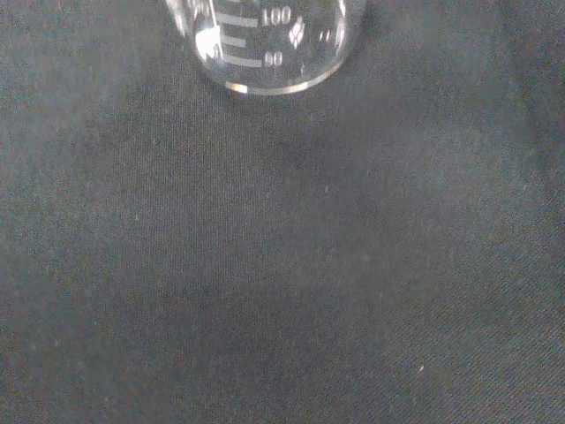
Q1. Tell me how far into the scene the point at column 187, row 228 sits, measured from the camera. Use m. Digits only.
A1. 0.163

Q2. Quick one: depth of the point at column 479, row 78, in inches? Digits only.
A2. 7.2

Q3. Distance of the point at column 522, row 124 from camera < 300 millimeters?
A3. yep

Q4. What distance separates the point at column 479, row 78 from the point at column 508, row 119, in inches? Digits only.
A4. 0.7

